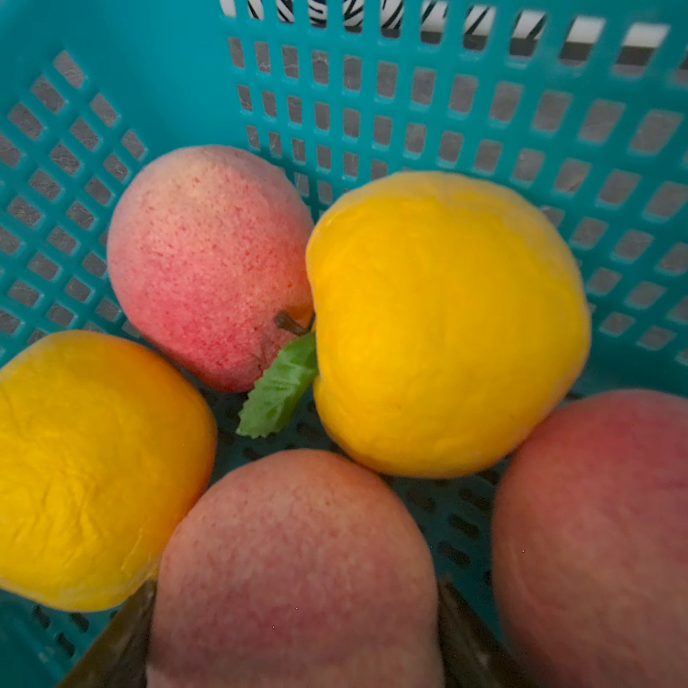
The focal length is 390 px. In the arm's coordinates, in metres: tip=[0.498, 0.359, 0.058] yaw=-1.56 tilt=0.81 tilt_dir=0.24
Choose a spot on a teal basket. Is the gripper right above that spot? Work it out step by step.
Teal basket: at (664, 118)
Going straight down, the gripper lands at: (315, 565)
Gap right in the picture: about 0.084 m
Gap up in the picture: about 0.090 m
Picture right, in the arm's axes = (cos(yaw), sin(yaw)) = (cos(-1.56), sin(-1.56)) = (0.011, -1.000)
Picture up, in the arm's axes = (-sin(yaw), cos(yaw)) = (1.000, 0.011)
Move = gap right * picture right + gap up * picture up = 0.084 * (0.011, -1.000) + 0.090 * (1.000, 0.011) = (0.091, -0.083) m
Goal = tip + move = (0.498, 0.359) + (0.091, -0.083) = (0.589, 0.276) m
Distance to move = sqrt(0.091^2 + (-0.083)^2) = 0.123 m
Lined up (within 0.02 m)? 0.123 >= 0.02, so no
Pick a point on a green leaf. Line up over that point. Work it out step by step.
Green leaf: at (278, 393)
Going straight down, the gripper lands at: (315, 565)
Gap right in the picture: about -0.010 m
Gap up in the picture: about 0.040 m
Picture right, in the arm's axes = (cos(yaw), sin(yaw)) = (cos(-1.56), sin(-1.56)) = (0.011, -1.000)
Picture up, in the arm's axes = (-sin(yaw), cos(yaw)) = (1.000, 0.011)
Move = gap right * picture right + gap up * picture up = -0.010 * (0.011, -1.000) + 0.040 * (1.000, 0.011) = (0.040, 0.010) m
Goal = tip + move = (0.498, 0.359) + (0.040, 0.010) = (0.538, 0.369) m
Distance to move = sqrt(0.040^2 + 0.010^2) = 0.041 m
Lined up before the move (within 0.02 m)? 0.041 >= 0.02, so no
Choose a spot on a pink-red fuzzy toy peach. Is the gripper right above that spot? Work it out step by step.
Pink-red fuzzy toy peach: at (209, 233)
Going straight down, the gripper lands at: (315, 565)
Gap right in the picture: about -0.025 m
Gap up in the picture: about 0.078 m
Picture right, in the arm's axes = (cos(yaw), sin(yaw)) = (cos(-1.56), sin(-1.56)) = (0.011, -1.000)
Picture up, in the arm's axes = (-sin(yaw), cos(yaw)) = (1.000, 0.011)
Move = gap right * picture right + gap up * picture up = -0.025 * (0.011, -1.000) + 0.078 * (1.000, 0.011) = (0.078, 0.026) m
Goal = tip + move = (0.498, 0.359) + (0.078, 0.026) = (0.576, 0.385) m
Distance to move = sqrt(0.078^2 + 0.026^2) = 0.082 m
Lined up (within 0.02 m)? 0.082 >= 0.02, so no
